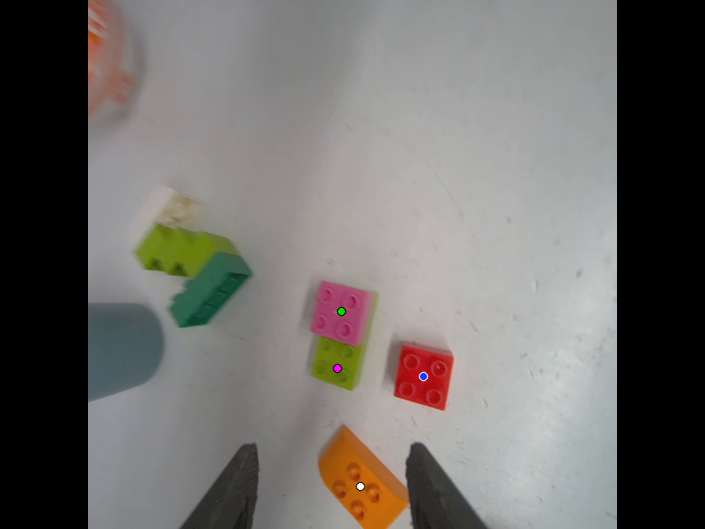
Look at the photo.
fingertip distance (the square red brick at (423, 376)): 10 cm.
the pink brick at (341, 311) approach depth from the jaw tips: 10 cm.
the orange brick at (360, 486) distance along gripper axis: 5 cm.
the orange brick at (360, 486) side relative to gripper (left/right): Right.
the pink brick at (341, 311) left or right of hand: Right.
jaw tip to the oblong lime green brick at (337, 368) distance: 10 cm.
